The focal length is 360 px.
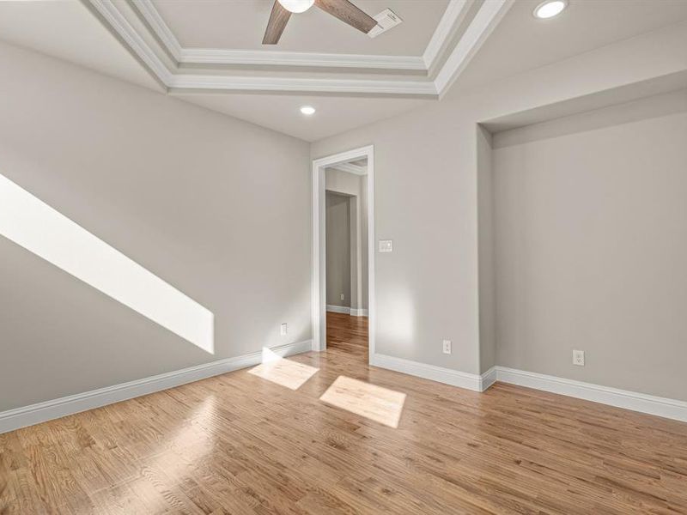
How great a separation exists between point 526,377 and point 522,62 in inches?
104

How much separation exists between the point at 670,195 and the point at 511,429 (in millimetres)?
2046

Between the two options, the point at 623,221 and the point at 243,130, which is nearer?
the point at 623,221

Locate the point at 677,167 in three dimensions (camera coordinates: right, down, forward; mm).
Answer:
(2399, -644, 2640)

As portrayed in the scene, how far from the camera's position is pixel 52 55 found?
2.63 metres

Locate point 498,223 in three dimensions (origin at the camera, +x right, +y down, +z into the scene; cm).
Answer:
(149, -33, 351)

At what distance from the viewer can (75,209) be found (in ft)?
8.99

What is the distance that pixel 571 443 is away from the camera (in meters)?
2.29

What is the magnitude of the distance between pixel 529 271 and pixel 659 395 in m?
1.25

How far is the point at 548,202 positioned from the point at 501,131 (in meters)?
0.82

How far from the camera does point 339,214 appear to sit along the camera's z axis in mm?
7777

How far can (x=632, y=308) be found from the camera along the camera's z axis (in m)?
2.81

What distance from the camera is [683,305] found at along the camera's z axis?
2615 mm

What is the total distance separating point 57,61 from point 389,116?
2861 mm

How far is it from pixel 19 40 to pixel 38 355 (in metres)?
2.18

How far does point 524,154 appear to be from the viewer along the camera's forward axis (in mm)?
3351

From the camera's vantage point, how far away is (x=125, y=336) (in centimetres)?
300

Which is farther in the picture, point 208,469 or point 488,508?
point 208,469

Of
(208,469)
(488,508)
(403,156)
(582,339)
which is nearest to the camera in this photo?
(488,508)

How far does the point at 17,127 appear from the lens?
98.3 inches

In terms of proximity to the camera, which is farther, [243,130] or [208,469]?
[243,130]

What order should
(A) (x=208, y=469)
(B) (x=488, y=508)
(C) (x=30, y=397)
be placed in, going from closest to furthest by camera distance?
1. (B) (x=488, y=508)
2. (A) (x=208, y=469)
3. (C) (x=30, y=397)

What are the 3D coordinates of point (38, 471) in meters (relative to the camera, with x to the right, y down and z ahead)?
(-1.69, 1.19, 1.99)
